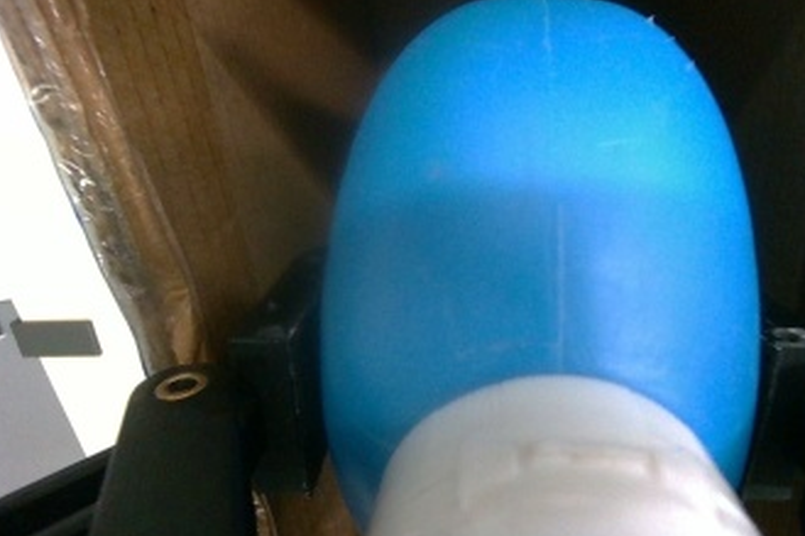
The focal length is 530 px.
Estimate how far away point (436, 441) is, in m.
0.060
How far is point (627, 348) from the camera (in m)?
0.066
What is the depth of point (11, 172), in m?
0.240
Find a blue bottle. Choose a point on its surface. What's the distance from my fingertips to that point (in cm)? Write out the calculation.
Where the fingertips would meet: at (498, 295), depth ≈ 11.2 cm
Blue bottle: at (541, 253), depth ≈ 6.6 cm
Forward = object depth − fingertip depth = 6.6 − 11.2 = -4.6 cm
Right of the fingertips ≈ 0.1 cm
Down from the fingertips ≈ -0.8 cm
Total distance = √(forward² + right² + down²) = √((-4.6)² + 0.1² + (-0.8)²) = 4.7 cm
